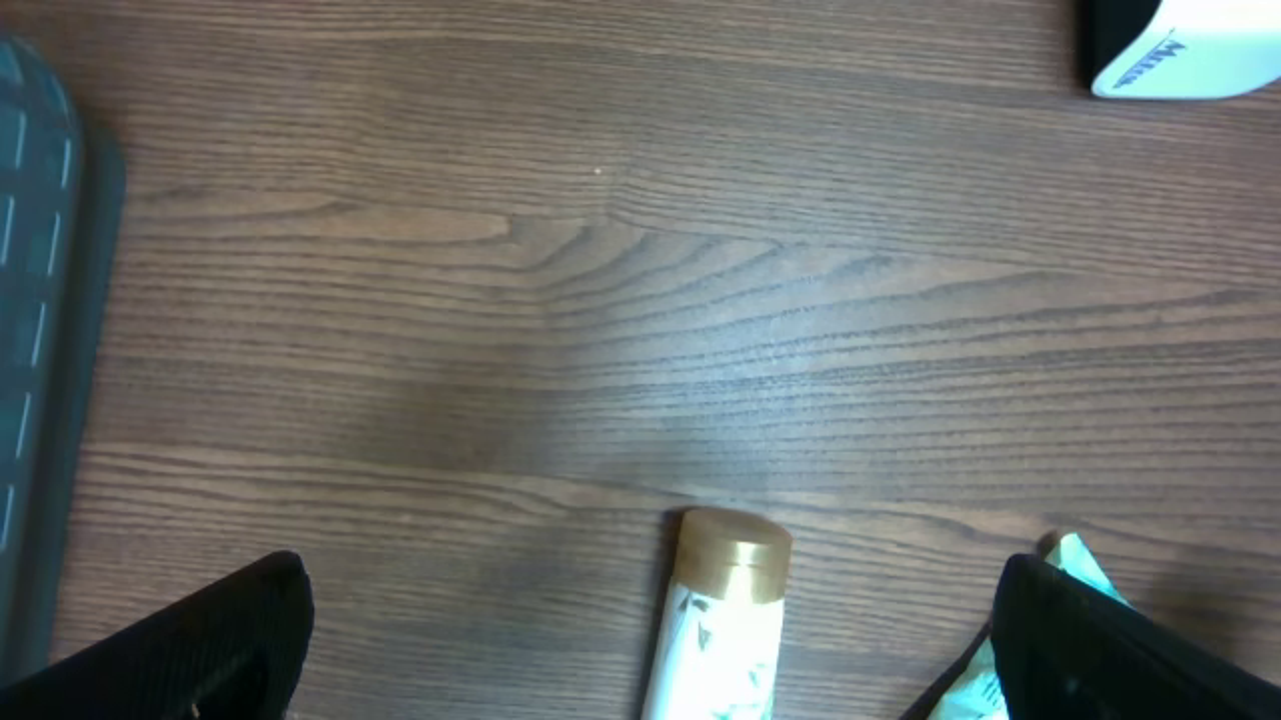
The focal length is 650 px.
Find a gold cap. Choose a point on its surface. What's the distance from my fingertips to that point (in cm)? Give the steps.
Where the fingertips would meet: pixel (636, 592), depth ≈ 9.5 cm
Gold cap: pixel (731, 547), depth ≈ 26.0 cm
Ahead = object depth − fingertip depth = 26.0 − 9.5 = 16.5 cm
Right of the fingertips ≈ 3.6 cm
Down from the fingertips ≈ 4.0 cm
Distance = √(ahead² + right² + down²) = √(16.5² + 3.6² + 4.0²) = 17.4 cm
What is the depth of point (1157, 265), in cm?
32.2
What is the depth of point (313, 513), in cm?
30.0
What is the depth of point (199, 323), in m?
0.303
